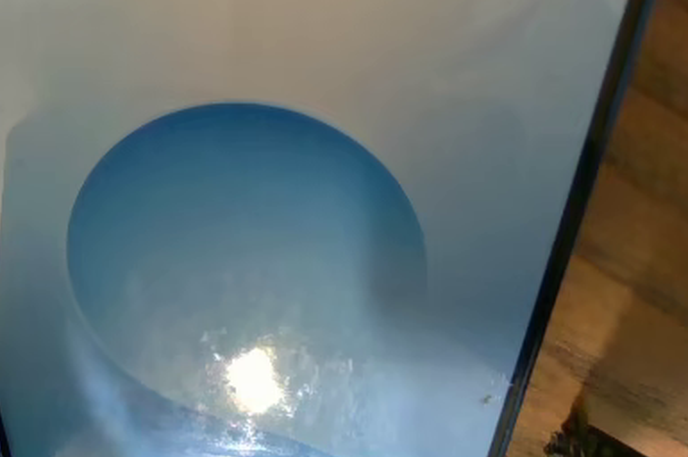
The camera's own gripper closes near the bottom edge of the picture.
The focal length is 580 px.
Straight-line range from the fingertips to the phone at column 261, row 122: 5.6 cm.
